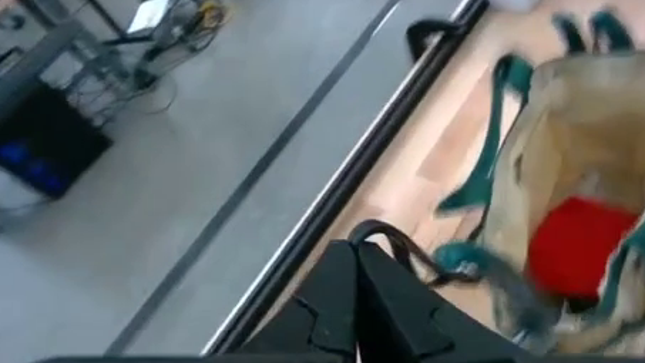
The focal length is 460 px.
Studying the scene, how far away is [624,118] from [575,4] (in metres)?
0.276

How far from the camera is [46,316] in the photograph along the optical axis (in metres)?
1.950

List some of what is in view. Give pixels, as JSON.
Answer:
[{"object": "dark curved handle", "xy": [390, 246]}]

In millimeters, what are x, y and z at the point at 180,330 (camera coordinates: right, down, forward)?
(-503, 527, 1611)

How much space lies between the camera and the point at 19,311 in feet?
6.711

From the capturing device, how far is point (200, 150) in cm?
219.1

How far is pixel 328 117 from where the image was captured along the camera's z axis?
1.954 meters

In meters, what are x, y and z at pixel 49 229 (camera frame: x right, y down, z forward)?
(-1.409, 0.249, 2.327)

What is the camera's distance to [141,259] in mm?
1912

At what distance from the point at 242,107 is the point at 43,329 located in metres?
1.312

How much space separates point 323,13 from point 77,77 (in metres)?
1.465

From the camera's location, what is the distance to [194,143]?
7.347 feet

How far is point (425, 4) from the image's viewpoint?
211.7cm

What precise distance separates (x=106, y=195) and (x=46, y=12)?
43.33 inches

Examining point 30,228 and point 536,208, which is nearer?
point 536,208

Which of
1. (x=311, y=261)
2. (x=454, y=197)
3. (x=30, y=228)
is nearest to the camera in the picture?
(x=454, y=197)

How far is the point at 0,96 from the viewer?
2.164 metres

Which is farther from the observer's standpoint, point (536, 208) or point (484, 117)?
point (484, 117)
